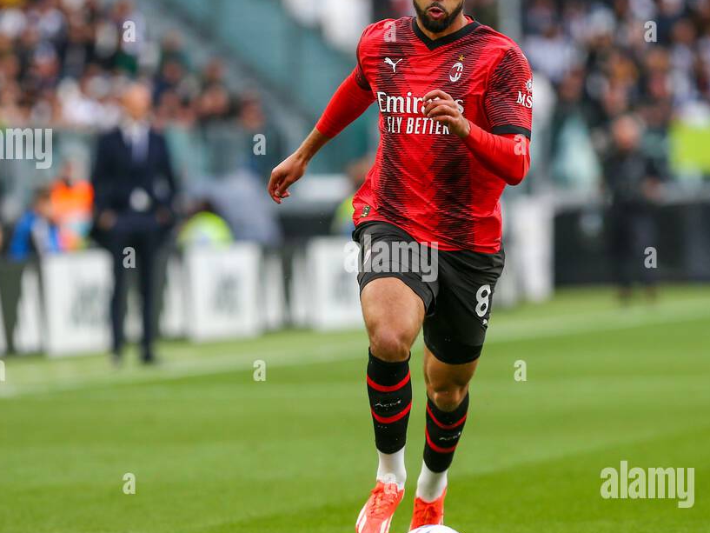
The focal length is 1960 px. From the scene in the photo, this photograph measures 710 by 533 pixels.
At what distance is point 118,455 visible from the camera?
12942 mm

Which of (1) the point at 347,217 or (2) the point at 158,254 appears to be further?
(1) the point at 347,217

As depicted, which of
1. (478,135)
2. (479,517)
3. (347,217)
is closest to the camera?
(478,135)

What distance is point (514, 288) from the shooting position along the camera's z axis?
1146 inches

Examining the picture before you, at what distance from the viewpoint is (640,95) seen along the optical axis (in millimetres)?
34219

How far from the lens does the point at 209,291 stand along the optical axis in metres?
23.6

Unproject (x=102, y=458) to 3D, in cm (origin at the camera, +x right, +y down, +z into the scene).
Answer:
(-163, 125, 1275)

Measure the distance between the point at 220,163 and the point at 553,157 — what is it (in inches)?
279

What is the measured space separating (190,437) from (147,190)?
18.9ft

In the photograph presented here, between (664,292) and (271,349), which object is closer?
(271,349)

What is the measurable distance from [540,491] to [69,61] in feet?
64.4

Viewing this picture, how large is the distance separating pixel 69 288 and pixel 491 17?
12034 millimetres

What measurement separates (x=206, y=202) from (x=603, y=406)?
10536 millimetres

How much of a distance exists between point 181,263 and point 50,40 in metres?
7.71

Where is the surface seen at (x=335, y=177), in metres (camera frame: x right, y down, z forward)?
(-0.30, -1.39, 30.80)

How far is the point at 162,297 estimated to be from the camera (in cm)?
2328

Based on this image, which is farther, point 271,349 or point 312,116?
point 312,116

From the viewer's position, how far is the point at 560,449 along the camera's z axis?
13.1 metres

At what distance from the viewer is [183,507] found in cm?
1062

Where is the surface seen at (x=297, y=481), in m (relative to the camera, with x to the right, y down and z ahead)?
(-0.34, 1.28, 11.68)

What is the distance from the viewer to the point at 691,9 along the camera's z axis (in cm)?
3544

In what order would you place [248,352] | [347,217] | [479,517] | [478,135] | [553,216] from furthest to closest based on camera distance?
[553,216] > [347,217] > [248,352] > [479,517] > [478,135]

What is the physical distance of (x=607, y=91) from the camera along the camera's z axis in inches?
1324
